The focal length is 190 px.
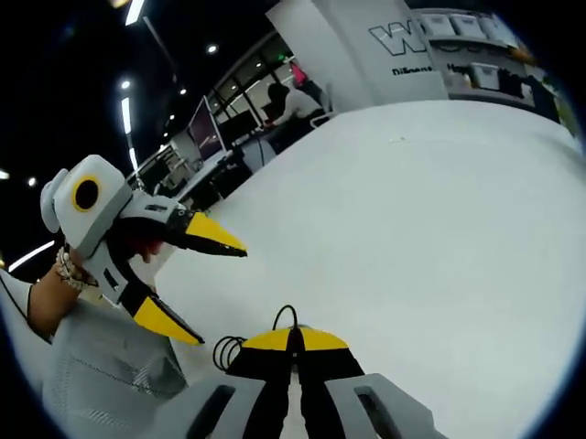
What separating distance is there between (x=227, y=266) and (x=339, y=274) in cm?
18.7

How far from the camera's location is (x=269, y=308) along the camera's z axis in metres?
0.198

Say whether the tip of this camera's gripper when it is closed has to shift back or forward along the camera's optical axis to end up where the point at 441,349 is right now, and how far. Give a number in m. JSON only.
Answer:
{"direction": "back", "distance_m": 0.035}

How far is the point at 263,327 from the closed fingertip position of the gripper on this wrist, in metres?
0.077

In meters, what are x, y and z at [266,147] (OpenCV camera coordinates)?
(-0.307, -0.909, 1.911)

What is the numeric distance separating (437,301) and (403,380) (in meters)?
0.069

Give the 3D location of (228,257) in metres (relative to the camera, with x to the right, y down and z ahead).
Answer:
(-0.115, 0.042, 0.316)

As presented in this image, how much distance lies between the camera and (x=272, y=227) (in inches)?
12.65

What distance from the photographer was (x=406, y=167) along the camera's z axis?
27.3 centimetres

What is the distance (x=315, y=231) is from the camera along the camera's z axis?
262 mm

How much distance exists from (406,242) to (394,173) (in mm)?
155

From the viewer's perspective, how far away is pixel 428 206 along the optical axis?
0.195 m

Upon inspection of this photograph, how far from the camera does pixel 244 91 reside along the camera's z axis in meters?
3.143

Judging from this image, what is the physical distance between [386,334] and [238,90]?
4.543 metres

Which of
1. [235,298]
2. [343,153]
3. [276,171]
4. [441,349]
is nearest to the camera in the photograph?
[441,349]

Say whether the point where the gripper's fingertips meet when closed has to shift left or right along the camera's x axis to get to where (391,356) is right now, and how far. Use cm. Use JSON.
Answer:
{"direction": "right", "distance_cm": 6.7}

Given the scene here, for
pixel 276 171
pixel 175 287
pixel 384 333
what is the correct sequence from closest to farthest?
pixel 384 333, pixel 175 287, pixel 276 171

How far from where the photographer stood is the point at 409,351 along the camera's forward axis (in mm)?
104

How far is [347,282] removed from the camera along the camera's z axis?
18.0 cm

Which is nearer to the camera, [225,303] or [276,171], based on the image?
[225,303]

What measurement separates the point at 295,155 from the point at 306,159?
116mm

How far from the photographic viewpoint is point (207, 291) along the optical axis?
271 mm

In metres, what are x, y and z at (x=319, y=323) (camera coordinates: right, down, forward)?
(0.021, 0.082, 0.160)

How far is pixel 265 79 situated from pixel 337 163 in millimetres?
3732

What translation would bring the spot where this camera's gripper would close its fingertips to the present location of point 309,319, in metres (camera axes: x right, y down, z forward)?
(0.008, 0.019, 0.042)

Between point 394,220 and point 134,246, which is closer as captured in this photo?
point 134,246

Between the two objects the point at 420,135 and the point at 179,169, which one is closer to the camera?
the point at 420,135
